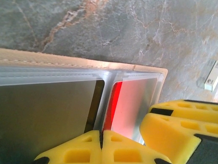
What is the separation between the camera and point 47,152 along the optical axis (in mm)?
67

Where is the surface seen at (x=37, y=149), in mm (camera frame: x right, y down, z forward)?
(-30, 28, 69)

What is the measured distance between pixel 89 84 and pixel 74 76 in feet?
0.034

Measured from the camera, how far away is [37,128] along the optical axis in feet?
0.217

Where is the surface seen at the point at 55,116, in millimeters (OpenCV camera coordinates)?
(-23, 15, 71)

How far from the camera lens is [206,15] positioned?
19.0cm

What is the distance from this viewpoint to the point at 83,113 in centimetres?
8.4

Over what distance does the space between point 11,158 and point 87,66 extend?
0.048 metres

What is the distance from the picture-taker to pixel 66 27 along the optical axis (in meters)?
0.063

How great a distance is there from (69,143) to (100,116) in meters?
0.026

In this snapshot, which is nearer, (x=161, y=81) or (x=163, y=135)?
(x=163, y=135)

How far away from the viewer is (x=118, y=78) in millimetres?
100

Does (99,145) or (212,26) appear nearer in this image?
(99,145)

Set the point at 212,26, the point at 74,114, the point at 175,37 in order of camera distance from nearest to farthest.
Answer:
the point at 74,114 < the point at 175,37 < the point at 212,26

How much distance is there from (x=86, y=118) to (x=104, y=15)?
52mm

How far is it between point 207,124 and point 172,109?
2.8cm

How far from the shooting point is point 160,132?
109 mm

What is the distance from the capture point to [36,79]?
6.0cm

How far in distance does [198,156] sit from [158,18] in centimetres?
8.6

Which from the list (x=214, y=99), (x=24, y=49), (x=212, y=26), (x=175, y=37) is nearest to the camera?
(x=24, y=49)

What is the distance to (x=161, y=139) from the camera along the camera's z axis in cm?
10.7

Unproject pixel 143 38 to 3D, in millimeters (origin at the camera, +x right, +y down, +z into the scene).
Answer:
(22, -28, 109)

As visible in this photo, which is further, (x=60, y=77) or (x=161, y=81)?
(x=161, y=81)
